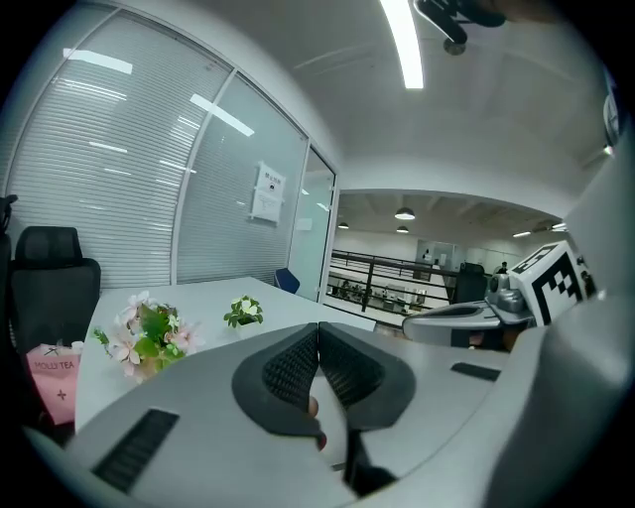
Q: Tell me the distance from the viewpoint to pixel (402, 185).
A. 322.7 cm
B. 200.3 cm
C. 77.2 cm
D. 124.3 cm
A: B.
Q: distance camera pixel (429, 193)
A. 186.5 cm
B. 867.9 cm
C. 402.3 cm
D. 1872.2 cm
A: A.
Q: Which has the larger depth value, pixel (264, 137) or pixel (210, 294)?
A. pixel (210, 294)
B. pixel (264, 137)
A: B.
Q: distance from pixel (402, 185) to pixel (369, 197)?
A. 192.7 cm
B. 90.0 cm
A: A.
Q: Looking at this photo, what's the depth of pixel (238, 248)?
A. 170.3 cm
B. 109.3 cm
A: B.
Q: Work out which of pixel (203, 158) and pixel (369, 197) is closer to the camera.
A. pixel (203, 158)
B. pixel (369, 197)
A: A.
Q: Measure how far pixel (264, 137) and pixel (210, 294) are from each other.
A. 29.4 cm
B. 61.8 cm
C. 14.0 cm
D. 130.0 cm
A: D.
